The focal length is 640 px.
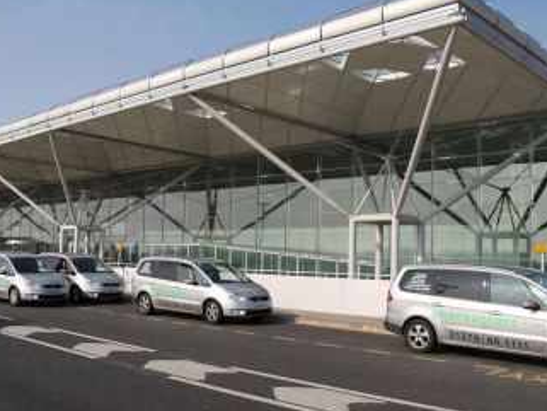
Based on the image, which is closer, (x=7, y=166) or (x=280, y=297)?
(x=280, y=297)

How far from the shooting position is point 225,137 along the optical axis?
33.7 m

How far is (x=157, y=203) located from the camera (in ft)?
138

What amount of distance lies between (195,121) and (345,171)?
25.8 feet

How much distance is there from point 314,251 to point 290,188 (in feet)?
12.6

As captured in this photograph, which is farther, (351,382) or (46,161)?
(46,161)

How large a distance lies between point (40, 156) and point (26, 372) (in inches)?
1366

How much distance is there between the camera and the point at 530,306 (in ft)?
35.9

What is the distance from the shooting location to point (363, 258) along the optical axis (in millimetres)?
30224

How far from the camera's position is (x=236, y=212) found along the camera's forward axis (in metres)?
37.1

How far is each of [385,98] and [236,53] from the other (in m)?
7.15

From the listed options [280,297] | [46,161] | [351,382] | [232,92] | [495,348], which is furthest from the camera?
[46,161]

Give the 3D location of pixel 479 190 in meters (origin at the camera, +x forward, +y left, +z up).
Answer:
(27.93, -8.77, 0.65)

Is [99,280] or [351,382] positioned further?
[99,280]

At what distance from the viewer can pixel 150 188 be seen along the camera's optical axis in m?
42.6

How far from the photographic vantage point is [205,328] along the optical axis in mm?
15108

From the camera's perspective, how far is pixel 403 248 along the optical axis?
94.8 feet

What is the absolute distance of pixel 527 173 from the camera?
2707 cm

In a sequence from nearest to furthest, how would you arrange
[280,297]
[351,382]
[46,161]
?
1. [351,382]
2. [280,297]
3. [46,161]

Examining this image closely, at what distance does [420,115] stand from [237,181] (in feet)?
42.8

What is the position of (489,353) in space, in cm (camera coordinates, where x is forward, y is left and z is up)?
(1218, -404, -278)

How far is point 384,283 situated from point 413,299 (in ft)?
19.0

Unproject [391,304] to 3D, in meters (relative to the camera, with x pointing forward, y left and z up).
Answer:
(12.83, -2.32, -1.97)
